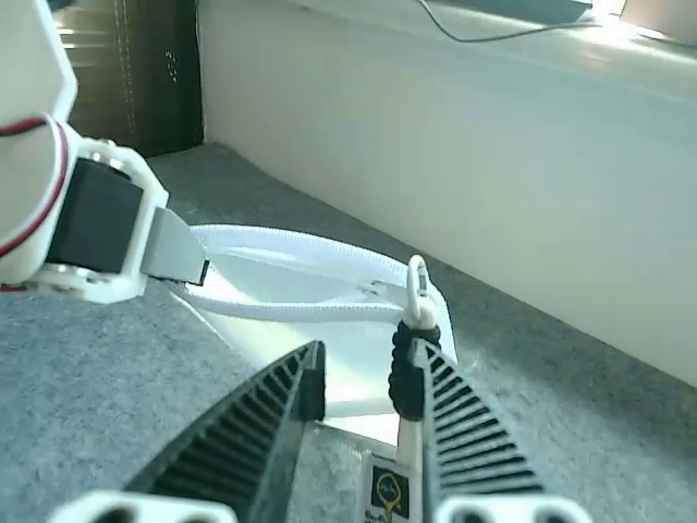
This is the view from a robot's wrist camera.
Please tell me the depth of point column 161, row 324 as seen from the camera.
[a] 43.2cm
[b] 134.7cm
[c] 63.1cm
[d] 92.2cm
-> a
From the viewpoint of this shot, is point column 606, row 253 under 67cm away?
[a] Yes
[b] No
-> a
In this picture, how far from the camera is point column 38, row 173?
[a] 26.8cm
[b] 12.9cm
[c] 55.7cm
-> b
Point column 500, row 141 is how far from the camera?
[a] 21.6cm
[b] 47.2cm
-> b
i need the depth for point column 591, row 107
[a] 41.0cm
[b] 14.8cm
[c] 8.9cm
[d] 24.6cm
-> a
How far away does point column 12, row 477 sit from the point where this was shot?
[a] 30.8cm
[b] 45.4cm
-> a
